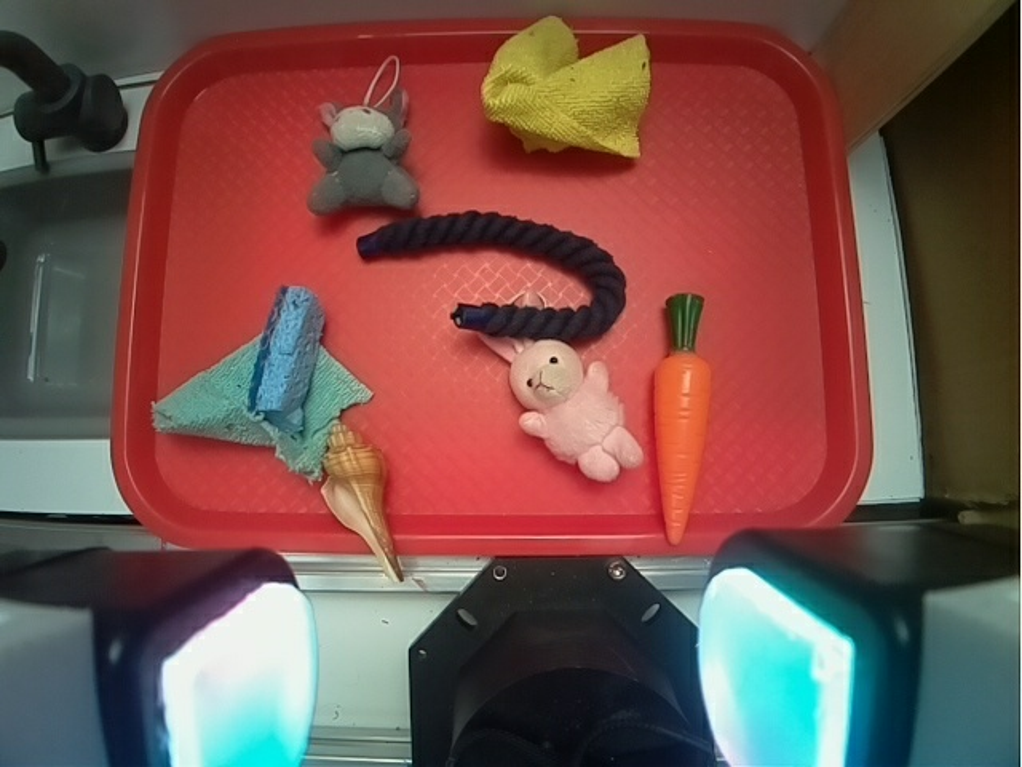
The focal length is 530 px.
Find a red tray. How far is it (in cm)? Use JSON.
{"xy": [728, 211], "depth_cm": 29.9}
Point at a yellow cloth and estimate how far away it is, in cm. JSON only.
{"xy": [559, 103], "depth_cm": 27.1}
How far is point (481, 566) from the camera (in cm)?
28.1
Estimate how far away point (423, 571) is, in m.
0.287
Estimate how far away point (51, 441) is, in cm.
30.7
